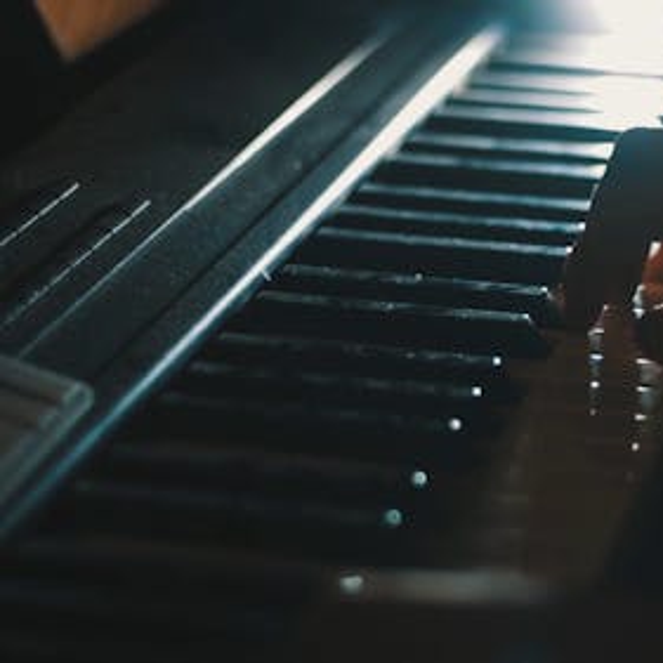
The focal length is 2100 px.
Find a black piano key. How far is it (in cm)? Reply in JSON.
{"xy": [232, 522], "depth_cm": 54.1}
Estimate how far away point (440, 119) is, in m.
0.782
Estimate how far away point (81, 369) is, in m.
0.583
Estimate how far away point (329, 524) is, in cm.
53.6
